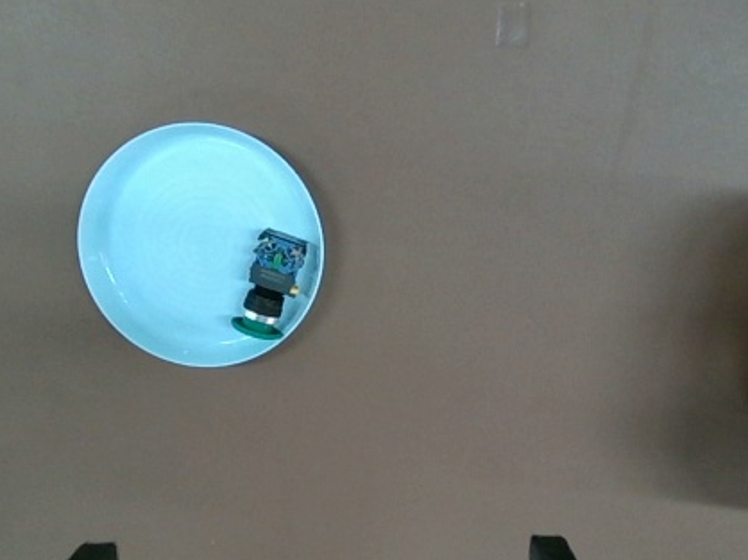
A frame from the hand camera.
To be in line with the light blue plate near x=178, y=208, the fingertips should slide 0.14 metres to the left.
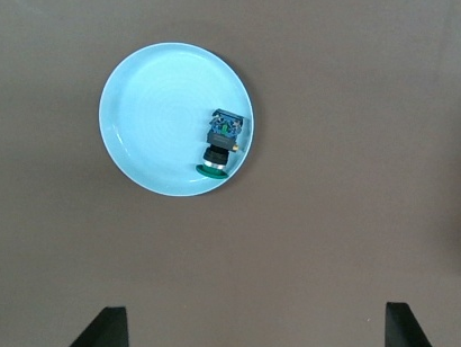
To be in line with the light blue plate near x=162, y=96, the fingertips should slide 0.14 metres to the left.
